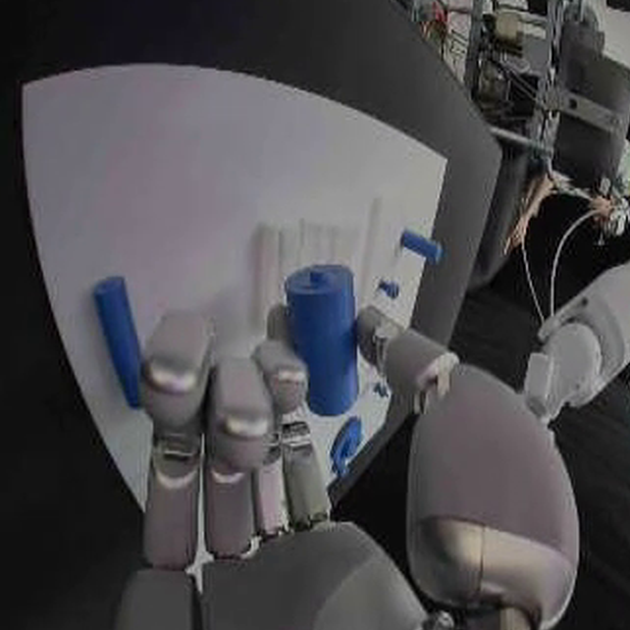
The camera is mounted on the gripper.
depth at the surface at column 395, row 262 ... 28 cm
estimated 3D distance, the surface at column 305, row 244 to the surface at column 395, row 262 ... 14 cm
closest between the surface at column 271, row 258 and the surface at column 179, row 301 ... The surface at column 179, row 301
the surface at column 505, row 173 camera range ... 112 cm
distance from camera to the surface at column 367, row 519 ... 46 cm
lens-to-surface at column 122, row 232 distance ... 10 cm
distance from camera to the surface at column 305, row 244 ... 18 cm
